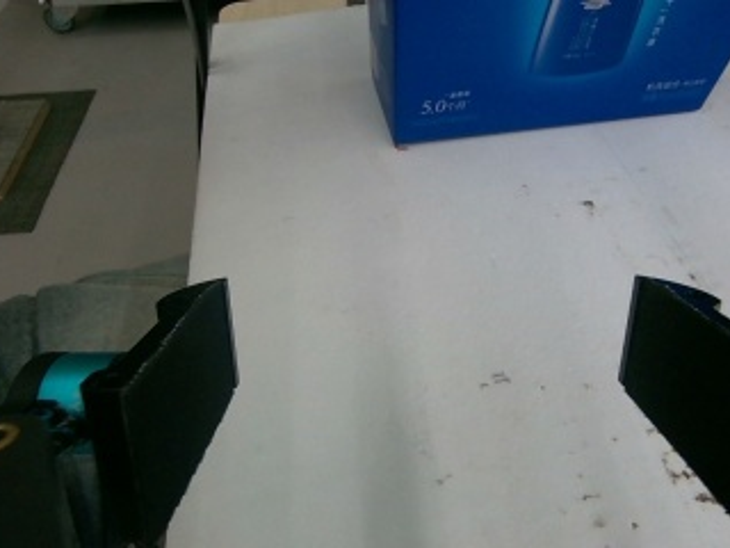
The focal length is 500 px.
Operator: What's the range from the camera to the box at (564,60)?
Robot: 330 mm.
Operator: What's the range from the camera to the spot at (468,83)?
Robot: 334 mm.
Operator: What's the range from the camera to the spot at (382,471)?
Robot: 231 mm.
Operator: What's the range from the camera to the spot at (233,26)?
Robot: 489 mm.
